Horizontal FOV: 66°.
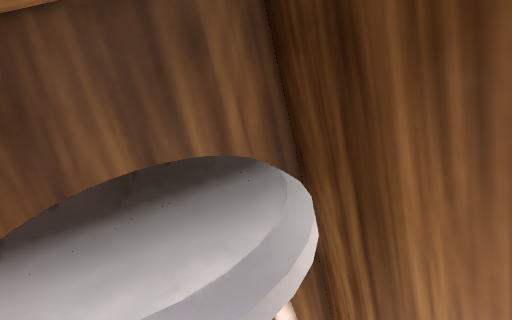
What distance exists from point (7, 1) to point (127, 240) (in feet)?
1.110

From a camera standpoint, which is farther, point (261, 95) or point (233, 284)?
point (261, 95)

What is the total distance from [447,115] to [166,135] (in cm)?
44.0

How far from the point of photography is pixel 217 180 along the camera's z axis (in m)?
0.413

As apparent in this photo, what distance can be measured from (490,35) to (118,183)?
40.6 cm

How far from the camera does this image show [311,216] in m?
0.336

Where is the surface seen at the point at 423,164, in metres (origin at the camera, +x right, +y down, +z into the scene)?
(0.168, 0.005, 0.395)

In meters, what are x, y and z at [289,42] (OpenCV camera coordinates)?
(0.052, -0.181, 0.605)

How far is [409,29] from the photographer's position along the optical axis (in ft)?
1.153

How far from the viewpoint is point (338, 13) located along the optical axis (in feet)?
1.478

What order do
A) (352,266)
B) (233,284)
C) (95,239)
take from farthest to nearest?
(352,266), (95,239), (233,284)

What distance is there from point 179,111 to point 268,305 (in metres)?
0.443

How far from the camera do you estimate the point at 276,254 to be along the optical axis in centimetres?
28.3

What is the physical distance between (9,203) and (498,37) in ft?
2.144

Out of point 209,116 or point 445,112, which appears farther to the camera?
point 209,116

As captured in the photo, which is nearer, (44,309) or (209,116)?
(44,309)

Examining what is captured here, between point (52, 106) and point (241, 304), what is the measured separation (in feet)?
1.561

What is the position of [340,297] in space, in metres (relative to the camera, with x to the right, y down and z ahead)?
(0.166, 0.270, 0.772)

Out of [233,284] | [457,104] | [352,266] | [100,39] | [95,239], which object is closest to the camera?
[233,284]

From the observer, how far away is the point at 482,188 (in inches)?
13.05

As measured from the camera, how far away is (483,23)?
28.0 cm

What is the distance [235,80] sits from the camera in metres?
0.663

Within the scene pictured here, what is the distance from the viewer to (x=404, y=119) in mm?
400
